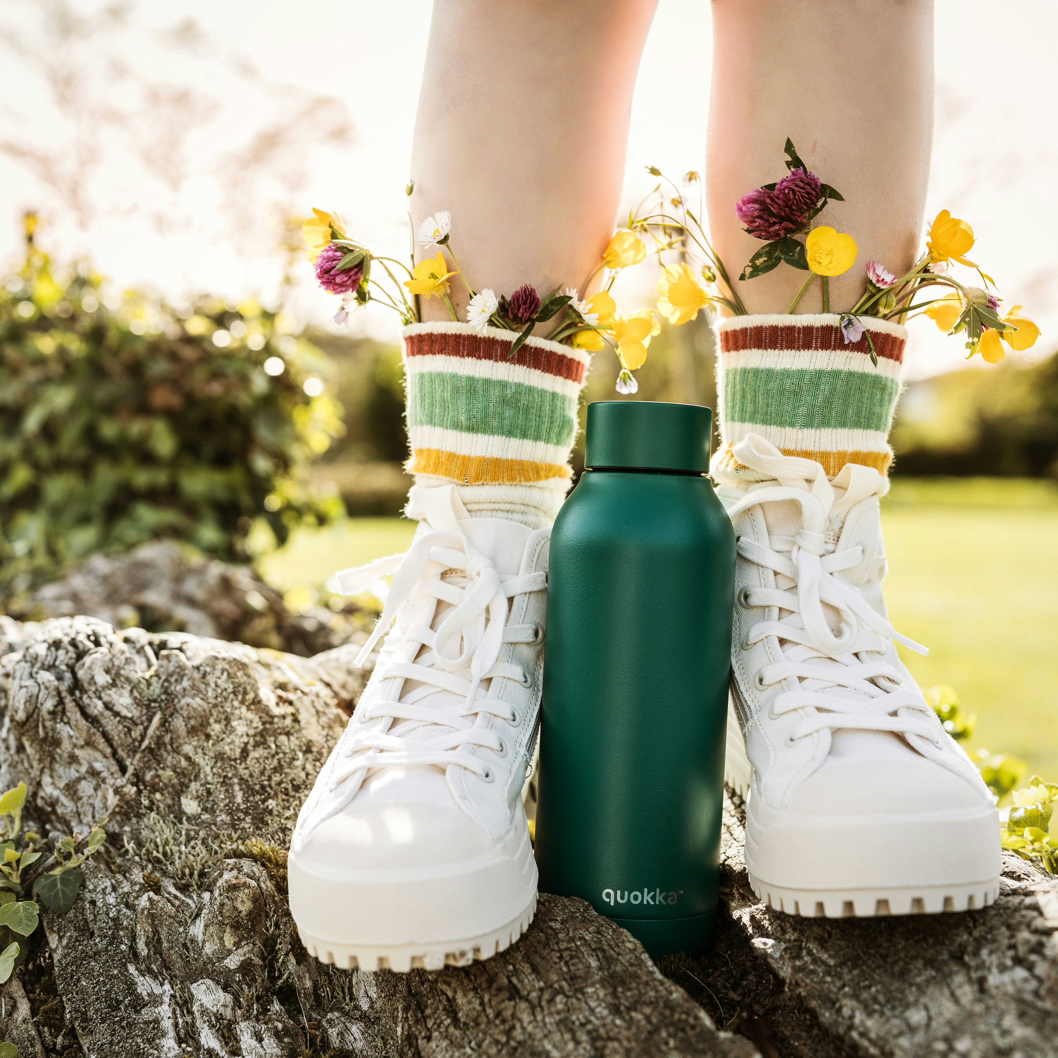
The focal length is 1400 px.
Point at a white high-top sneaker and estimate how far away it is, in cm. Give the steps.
Pixel: (433, 757)
Opposite edges: (390, 968), (484, 519)
Size in the image = sqrt((484 - 390)^2 + (968 - 519)^2) = 459 px
Actual size ≈ 17.3 cm
Distance = focal length * actual size / size in the image = 1400 * 17.3 / 459 = 52.8 cm
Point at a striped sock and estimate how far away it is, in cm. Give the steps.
Pixel: (491, 416)
Opposite edges: (434, 325), (552, 517)
Size in the image = sqrt((552 - 434)^2 + (517 - 325)^2) = 225 px
Actual size ≈ 9.6 cm
Distance = focal length * actual size / size in the image = 1400 * 9.6 / 225 = 59.7 cm
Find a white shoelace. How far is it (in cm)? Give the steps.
Pixel: (810, 599)
Opposite edges: (760, 436), (859, 728)
Size in the image = sqrt((859 - 760)^2 + (728 - 436)^2) = 308 px
Actual size ≈ 12.4 cm
Distance = focal length * actual size / size in the image = 1400 * 12.4 / 308 = 56.4 cm
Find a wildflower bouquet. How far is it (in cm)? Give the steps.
Pixel: (825, 259)
Opposite edges: (629, 221), (1038, 329)
Size in the image = sqrt((1038 - 629)^2 + (329 - 221)^2) = 423 px
Actual size ≈ 17.6 cm
Distance = focal length * actual size / size in the image = 1400 * 17.6 / 423 = 58.3 cm
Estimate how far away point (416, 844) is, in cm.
49.3
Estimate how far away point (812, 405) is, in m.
0.575
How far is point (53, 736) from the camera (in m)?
0.631
